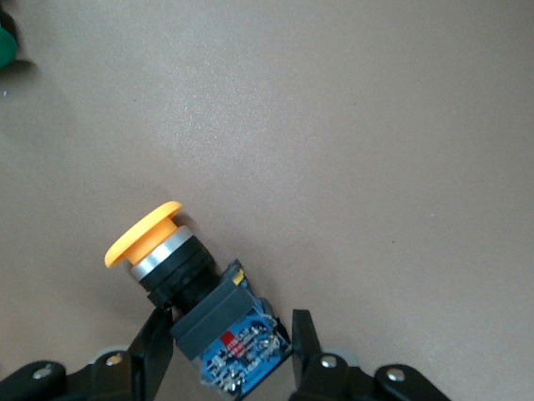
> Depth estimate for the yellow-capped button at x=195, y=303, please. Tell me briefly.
0.142 m.
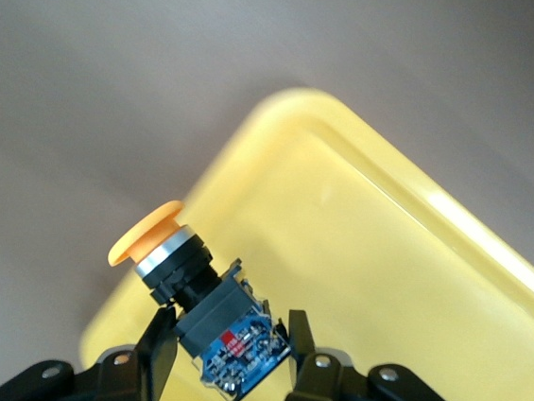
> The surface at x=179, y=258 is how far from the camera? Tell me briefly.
Roughly 0.154 m from the viewpoint.
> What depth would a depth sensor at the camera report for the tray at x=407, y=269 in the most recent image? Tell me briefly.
Around 0.264 m.
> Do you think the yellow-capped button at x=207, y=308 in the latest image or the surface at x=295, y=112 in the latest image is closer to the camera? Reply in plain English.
Looks like the yellow-capped button at x=207, y=308 in the latest image.
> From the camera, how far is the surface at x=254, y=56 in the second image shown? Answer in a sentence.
It's roughly 0.235 m from the lens.
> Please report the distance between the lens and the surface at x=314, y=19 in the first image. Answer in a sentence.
I'd say 0.178 m.
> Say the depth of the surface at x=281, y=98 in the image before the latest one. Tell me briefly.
0.176 m from the camera.
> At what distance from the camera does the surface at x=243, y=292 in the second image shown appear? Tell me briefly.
Around 0.156 m.
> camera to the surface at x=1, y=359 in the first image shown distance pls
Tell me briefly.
Maybe 0.165 m.
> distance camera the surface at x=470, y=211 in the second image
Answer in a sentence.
The depth is 0.253 m.
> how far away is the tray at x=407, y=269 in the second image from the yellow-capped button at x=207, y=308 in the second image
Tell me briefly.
roughly 0.169 m
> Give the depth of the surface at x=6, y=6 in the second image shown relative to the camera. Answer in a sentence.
It's roughly 0.234 m from the lens.
